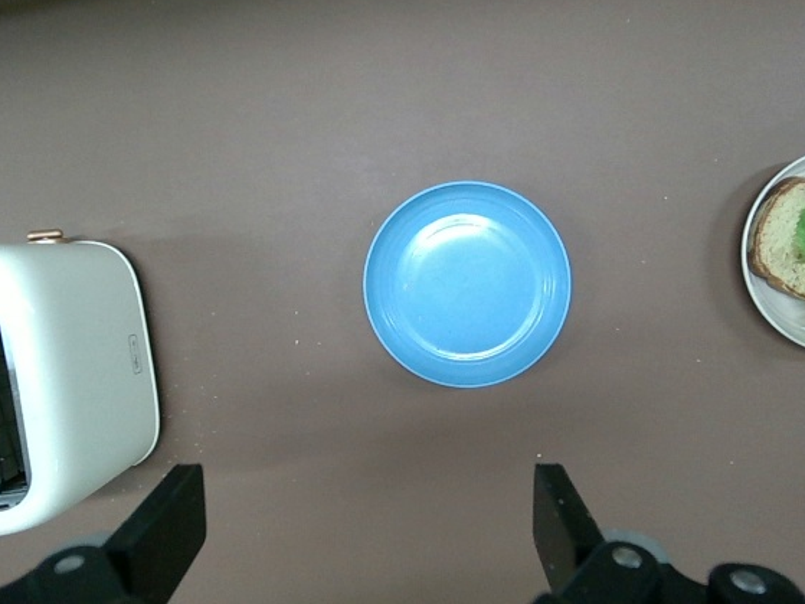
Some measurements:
Input: In this image, would the white toaster be right or left of the blue plate near (467, 273)?
Output: Left.
Input: To avoid the blue plate near (467, 273), does the gripper need to move down or up in the image?
Output: Down.
Input: Would the gripper's fingertips pass the blue plate near (467, 273) on a forward move of 800 mm? Write 1 for yes and 0 for no.
Output: 1
